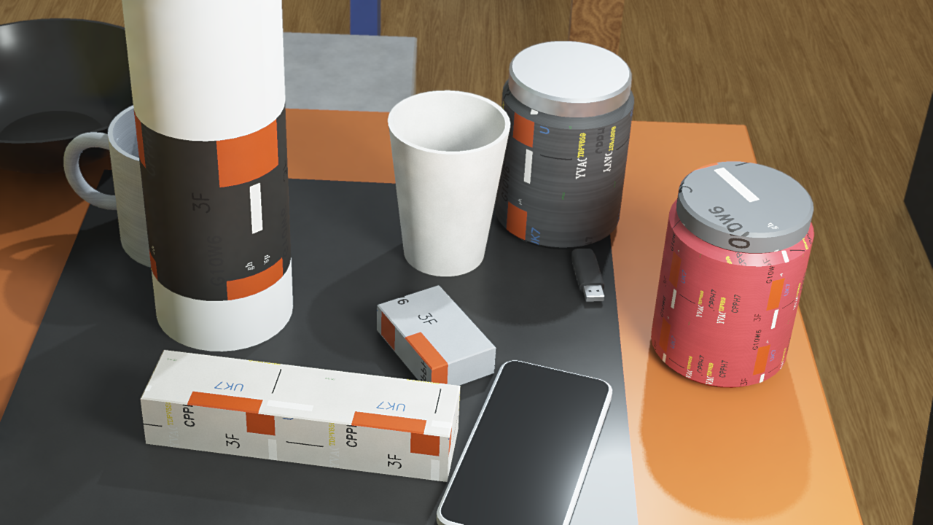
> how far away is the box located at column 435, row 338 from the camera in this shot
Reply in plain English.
Relative to the camera, the box located at column 435, row 338 sits at a depth of 897 mm.
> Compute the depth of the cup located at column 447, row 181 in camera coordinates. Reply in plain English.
The cup located at column 447, row 181 has a depth from the camera of 928 mm.
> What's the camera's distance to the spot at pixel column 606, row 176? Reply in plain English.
The distance from the camera to the spot at pixel column 606, row 176 is 983 mm.
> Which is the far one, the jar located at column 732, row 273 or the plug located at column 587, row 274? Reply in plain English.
Comparing how far the jar located at column 732, row 273 and the plug located at column 587, row 274 are from the camera, the farther is the plug.
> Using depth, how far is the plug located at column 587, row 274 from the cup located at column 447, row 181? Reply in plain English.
The real-world distance between the plug located at column 587, row 274 and the cup located at column 447, row 181 is approximately 123 mm.
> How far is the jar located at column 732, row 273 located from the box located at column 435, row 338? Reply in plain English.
Taking depth into account, the jar located at column 732, row 273 and the box located at column 435, row 338 are 185 mm apart.
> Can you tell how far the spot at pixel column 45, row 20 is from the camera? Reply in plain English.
The range from the camera to the spot at pixel column 45, row 20 is 1137 mm.
